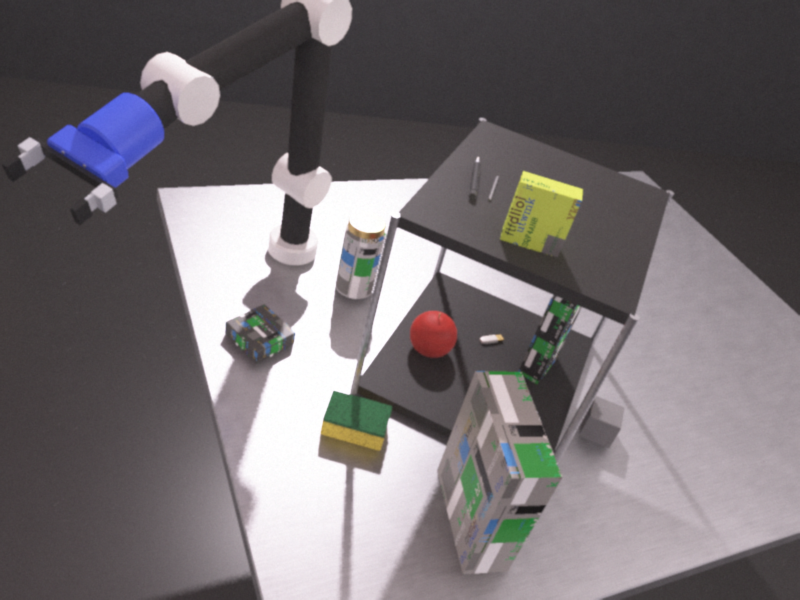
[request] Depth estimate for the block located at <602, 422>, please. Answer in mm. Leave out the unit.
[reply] 1096
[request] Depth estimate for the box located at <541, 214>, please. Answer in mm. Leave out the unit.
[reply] 865
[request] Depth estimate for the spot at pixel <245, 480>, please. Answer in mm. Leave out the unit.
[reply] 949
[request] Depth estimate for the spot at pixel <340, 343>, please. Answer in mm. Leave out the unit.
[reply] 1178
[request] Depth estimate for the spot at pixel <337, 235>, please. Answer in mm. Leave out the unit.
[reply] 1402
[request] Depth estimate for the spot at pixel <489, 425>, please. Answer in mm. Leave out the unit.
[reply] 843
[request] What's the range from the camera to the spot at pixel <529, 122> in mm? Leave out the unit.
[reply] 3638
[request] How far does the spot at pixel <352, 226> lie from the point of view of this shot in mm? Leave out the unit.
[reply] 1179
